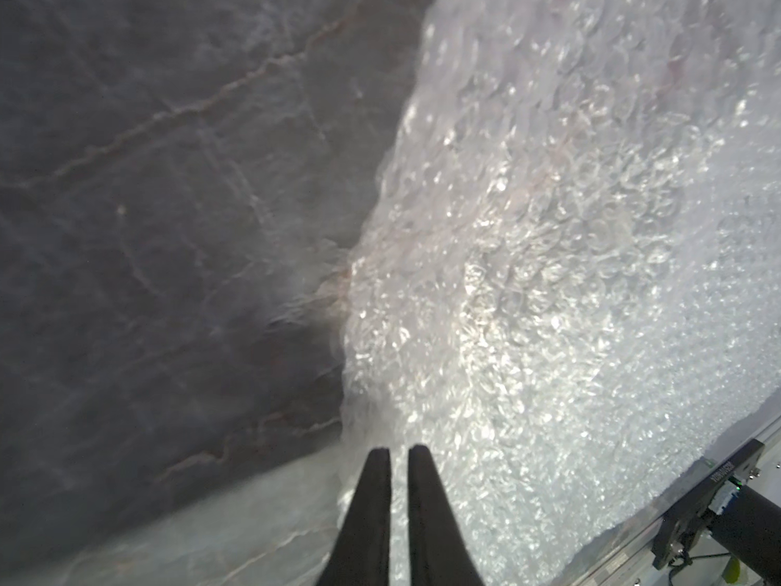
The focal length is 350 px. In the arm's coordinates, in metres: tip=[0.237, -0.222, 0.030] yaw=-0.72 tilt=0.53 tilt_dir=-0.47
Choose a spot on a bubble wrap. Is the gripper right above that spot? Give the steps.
Bubble wrap: at (622, 226)
Going straight down, the gripper lands at: (368, 433)
Error right in the image ≈ 0.087 m
Error up in the image ≈ 0.052 m
Image right, in the arm's axes = (cos(yaw), sin(yaw)) = (cos(-0.72), sin(-0.72)) = (0.752, -0.659)
Image up, in the arm's axes = (-sin(yaw), cos(yaw)) = (0.659, 0.752)
Move = error right × image right + error up × image up = 0.087 × (0.752, -0.659) + 0.052 × (0.659, 0.752) = (0.100, -0.018) m
New position = tip + move = (0.237, -0.222) + (0.100, -0.018) = (0.337, -0.240) m
Length of the move = √(0.100² + (-0.018)²) = 0.102 m
Lined up (within 0.02 m)? 0.102 ≥ 0.02, so no
